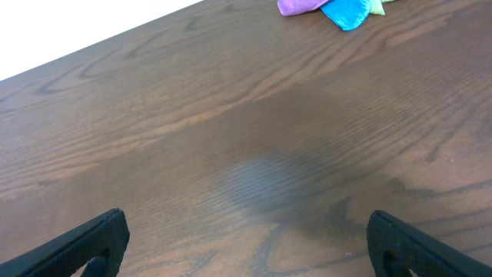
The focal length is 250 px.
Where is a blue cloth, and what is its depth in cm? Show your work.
Location: (347, 11)
Edges: (327, 15), (367, 15)
Size in pixels = 367 − 327 = 40 px
True size ≈ 6.7 cm
Distance from the camera = focal length × true size / size in pixels = 250 × 6.7 / 40 = 41.9 cm
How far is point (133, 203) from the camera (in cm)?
32.3
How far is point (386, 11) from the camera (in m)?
0.43
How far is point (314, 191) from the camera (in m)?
0.28
